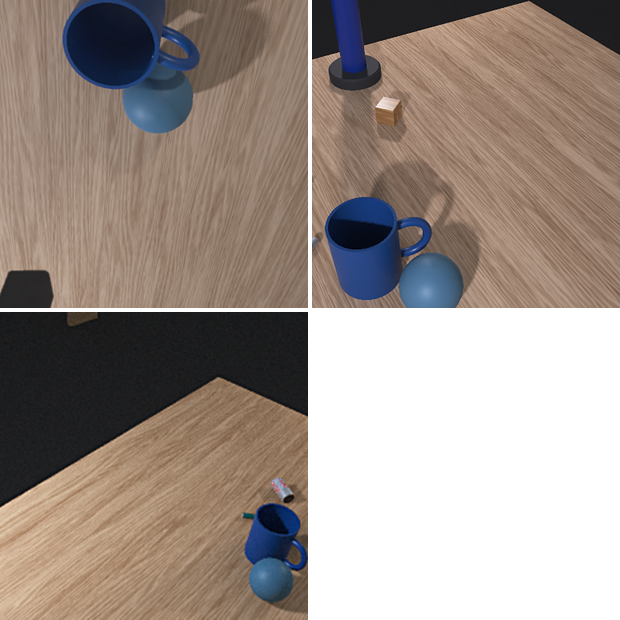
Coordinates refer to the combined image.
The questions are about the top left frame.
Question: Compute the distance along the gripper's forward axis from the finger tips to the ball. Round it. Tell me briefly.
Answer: About 11 inches along the axis.

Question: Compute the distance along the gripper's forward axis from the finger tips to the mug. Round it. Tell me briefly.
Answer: About 13 inches along the axis.

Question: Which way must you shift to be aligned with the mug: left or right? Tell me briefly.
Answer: It's left for the mug.

